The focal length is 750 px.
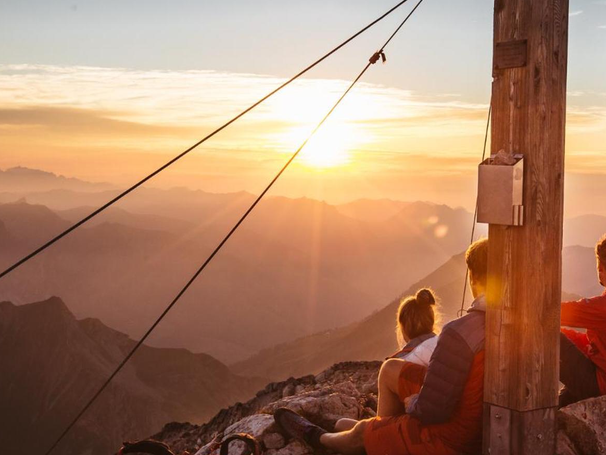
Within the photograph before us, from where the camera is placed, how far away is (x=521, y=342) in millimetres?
5183

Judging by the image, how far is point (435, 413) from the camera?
5.50 metres

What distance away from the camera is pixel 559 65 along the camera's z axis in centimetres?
514

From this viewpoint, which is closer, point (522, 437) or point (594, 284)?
point (522, 437)

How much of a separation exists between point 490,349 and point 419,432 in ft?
3.06

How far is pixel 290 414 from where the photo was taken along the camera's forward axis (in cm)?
717

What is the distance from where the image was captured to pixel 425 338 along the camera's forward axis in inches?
243

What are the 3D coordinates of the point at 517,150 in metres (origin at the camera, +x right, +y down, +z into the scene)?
(1.51, -0.54, 5.17)

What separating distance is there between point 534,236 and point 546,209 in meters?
0.22

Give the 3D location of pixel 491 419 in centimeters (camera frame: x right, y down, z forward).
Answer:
(134, 137, 533)

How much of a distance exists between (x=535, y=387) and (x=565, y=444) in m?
0.83

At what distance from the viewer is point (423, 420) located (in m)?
5.60

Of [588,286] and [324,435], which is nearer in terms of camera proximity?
[324,435]

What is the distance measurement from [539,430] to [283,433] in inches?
107

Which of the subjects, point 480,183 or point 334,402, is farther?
point 334,402

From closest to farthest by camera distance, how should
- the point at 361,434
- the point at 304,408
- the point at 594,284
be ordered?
1. the point at 361,434
2. the point at 304,408
3. the point at 594,284

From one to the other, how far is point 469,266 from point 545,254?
2.25 feet

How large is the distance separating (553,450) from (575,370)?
3.22 feet

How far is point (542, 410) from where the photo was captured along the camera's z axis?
208 inches

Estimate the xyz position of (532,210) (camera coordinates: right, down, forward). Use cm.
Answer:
(160, -12, 512)

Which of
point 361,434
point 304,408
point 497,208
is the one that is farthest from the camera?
point 304,408

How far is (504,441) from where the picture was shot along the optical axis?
17.2ft

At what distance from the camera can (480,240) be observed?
5788 millimetres
